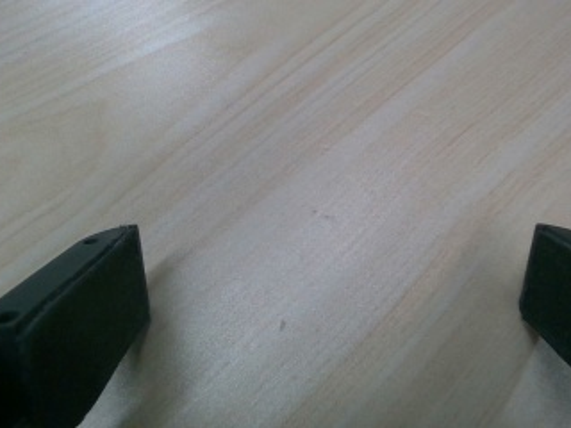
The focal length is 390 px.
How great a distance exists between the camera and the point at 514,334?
0.309 ft

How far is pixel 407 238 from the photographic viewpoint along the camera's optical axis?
0.106 metres

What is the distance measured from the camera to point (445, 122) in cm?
12.4

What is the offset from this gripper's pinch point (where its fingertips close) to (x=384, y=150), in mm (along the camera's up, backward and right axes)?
(27, -6, 18)

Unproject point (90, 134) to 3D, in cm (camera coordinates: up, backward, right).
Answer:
(2.5, -12.4, -6.2)

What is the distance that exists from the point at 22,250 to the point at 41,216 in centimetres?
1.1

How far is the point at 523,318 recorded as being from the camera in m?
0.096

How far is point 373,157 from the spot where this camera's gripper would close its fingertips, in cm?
2.9

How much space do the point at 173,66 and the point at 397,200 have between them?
8.9 centimetres

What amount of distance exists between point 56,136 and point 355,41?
0.351ft

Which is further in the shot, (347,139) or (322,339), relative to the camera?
(347,139)

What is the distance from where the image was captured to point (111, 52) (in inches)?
5.51

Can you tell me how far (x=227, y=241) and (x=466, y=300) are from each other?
0.213 feet

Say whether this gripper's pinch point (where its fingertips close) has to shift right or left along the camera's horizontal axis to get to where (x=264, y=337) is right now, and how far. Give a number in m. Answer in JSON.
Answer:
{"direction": "left", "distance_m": 0.017}

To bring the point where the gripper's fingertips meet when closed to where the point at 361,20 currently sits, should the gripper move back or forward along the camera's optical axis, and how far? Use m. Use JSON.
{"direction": "forward", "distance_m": 0.033}

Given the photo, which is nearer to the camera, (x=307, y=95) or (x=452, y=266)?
(x=452, y=266)

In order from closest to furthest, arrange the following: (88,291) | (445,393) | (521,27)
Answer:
(88,291), (445,393), (521,27)

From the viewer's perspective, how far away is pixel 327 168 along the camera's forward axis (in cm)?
11.7

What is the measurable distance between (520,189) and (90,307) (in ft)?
0.378

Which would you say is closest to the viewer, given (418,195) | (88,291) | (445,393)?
(88,291)

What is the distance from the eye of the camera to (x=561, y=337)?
0.075 m

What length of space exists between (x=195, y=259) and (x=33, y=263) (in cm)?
4.4

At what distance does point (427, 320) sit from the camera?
9.6 cm

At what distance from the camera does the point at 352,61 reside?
136 mm

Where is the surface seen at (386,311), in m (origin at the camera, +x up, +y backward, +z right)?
(-0.025, -0.098, 0.026)

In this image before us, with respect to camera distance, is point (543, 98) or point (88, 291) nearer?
point (88, 291)

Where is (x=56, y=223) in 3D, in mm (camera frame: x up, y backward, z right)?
(-3, -110, -65)
